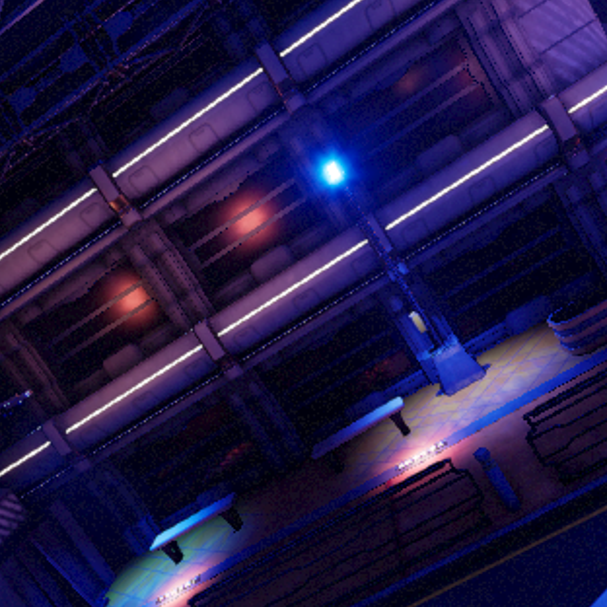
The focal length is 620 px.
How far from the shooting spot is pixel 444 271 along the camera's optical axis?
16.6 meters

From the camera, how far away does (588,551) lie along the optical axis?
7939 millimetres

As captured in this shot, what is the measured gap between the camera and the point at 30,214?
1658 cm

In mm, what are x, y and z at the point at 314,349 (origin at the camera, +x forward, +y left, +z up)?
(17017, -272, -1311)

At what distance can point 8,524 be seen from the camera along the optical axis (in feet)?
50.5

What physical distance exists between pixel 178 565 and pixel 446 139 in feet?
41.2

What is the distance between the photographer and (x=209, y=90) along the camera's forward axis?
49.8 ft

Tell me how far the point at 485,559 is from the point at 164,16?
1158 cm

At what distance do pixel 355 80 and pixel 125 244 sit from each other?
23.6 feet

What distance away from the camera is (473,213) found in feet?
51.2

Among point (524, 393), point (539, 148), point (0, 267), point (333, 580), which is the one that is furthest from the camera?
point (0, 267)

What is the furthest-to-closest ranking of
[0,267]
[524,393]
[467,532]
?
[0,267] → [524,393] → [467,532]

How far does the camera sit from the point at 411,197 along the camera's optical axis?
50.1ft

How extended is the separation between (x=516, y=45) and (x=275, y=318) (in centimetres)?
865

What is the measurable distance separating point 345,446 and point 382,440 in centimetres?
144

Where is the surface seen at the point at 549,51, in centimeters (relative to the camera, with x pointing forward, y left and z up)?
(1564, -588, 597)

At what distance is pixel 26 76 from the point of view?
1306 centimetres

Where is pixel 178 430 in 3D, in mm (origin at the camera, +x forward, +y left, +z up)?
(17489, 3610, -3700)

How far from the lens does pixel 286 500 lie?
14901 millimetres

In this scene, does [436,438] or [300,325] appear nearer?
[436,438]

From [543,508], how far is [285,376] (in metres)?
9.24

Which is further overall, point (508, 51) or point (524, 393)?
point (508, 51)

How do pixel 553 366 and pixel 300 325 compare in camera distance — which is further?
pixel 300 325
